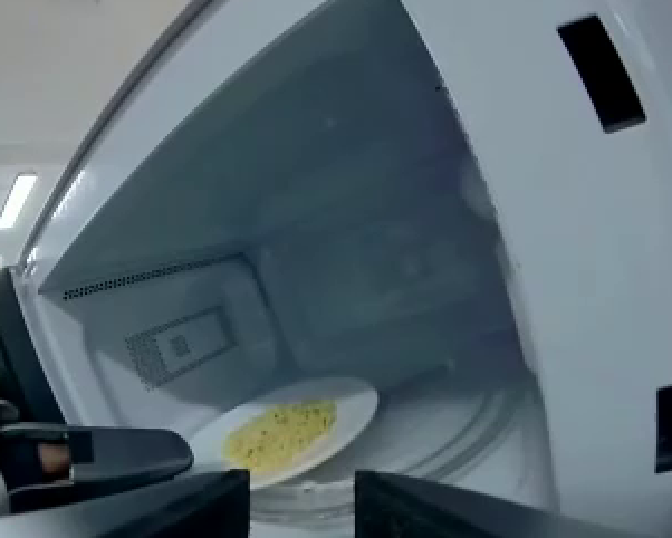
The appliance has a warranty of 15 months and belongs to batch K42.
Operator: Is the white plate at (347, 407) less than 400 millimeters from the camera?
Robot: Yes.
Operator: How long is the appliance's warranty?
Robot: The appliance's warranty is 15 months.
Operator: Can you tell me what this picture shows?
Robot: A white plate of yellow food sits inside an open white microwave, with dark gripper fingers at the bottom of the view.
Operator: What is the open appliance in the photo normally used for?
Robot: Heating food
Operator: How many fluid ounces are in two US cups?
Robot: There are 16 US fluid ounces in two US cups.
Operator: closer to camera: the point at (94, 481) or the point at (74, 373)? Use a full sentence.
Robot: Between the point at (94, 481) and the point at (74, 373), the one that comes first in depth is the point at (94, 481).
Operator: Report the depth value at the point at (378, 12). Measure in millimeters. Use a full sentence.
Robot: Looking through the camera, the point at (378, 12) is about 80 millimeters away.
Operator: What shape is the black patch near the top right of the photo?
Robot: Roughly rectangular
